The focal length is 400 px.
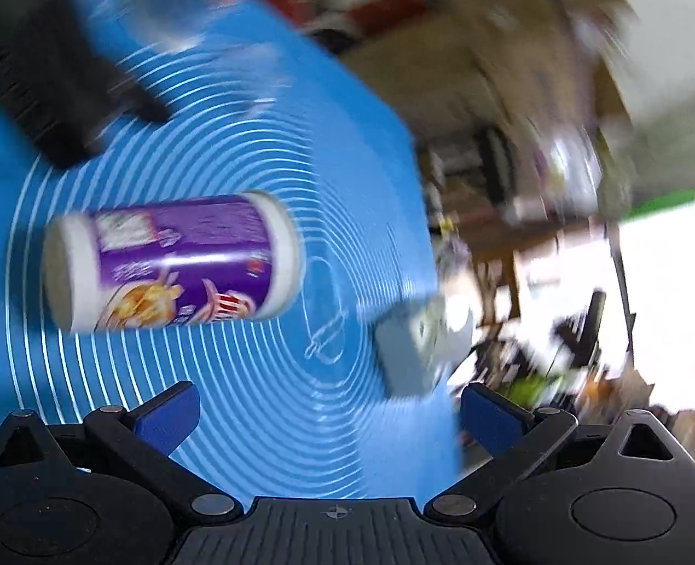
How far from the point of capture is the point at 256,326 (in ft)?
1.03

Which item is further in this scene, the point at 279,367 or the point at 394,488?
the point at 394,488

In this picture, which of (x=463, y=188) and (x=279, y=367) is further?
(x=463, y=188)

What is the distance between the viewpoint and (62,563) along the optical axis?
0.111 feet

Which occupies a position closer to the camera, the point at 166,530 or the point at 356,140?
the point at 166,530

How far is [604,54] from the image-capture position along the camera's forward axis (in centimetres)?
85.2

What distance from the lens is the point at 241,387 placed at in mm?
289

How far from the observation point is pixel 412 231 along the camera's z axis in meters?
0.64

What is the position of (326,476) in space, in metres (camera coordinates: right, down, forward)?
(-0.019, 0.182, 0.356)

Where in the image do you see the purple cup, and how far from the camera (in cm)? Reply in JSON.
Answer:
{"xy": [174, 264], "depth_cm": 17.6}

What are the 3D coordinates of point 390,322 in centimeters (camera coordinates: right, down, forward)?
(5.0, 4.6, 47.7)

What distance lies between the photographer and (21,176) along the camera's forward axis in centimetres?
16.5

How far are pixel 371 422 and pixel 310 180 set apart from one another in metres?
0.27

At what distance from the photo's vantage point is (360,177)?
1.701ft

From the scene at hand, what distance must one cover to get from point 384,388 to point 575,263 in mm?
2725

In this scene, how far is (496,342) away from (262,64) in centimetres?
154.7

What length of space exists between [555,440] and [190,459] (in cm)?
23.2

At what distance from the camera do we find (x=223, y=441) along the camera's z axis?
0.865 ft
